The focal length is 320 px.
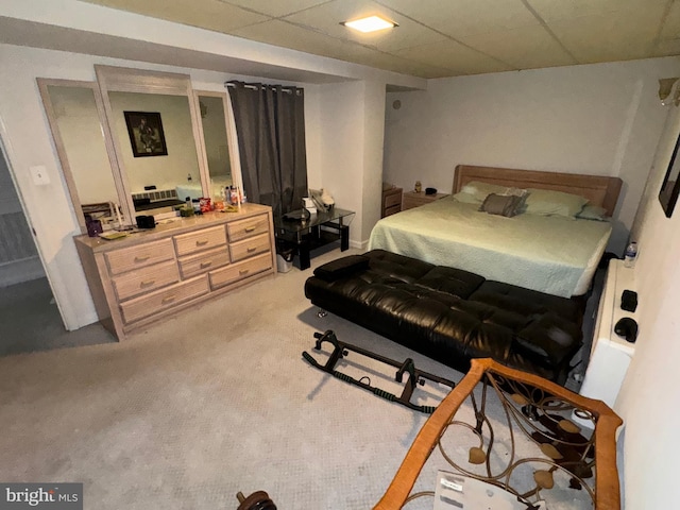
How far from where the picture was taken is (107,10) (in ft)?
5.75

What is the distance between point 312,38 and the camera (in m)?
2.38

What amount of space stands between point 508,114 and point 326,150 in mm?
2345

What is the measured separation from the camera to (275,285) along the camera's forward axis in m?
3.29

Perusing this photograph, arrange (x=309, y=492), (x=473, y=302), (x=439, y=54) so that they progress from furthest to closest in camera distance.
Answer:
(x=439, y=54) → (x=473, y=302) → (x=309, y=492)

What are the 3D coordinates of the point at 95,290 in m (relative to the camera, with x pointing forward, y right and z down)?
(2.51, -1.94, 0.28)

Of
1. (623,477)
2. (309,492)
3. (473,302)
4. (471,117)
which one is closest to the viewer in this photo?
(623,477)

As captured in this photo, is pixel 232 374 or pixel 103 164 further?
pixel 103 164

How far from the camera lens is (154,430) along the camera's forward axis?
170 centimetres

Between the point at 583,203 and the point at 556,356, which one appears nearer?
the point at 556,356

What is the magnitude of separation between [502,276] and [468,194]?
1.75 metres

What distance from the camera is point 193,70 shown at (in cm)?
289

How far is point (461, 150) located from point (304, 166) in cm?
223

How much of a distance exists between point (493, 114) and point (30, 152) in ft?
15.4

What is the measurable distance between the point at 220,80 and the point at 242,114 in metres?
0.35

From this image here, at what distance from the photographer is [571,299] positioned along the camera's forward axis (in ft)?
7.45

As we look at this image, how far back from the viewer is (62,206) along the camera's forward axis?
2.38 m

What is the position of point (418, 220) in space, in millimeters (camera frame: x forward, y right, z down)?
(3188, 786, -348)

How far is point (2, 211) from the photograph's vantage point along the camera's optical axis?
328 cm

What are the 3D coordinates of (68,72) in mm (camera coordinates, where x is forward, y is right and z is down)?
(2238, -1919, -1288)

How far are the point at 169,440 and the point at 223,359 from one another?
2.05ft

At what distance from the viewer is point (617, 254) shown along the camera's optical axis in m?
3.62
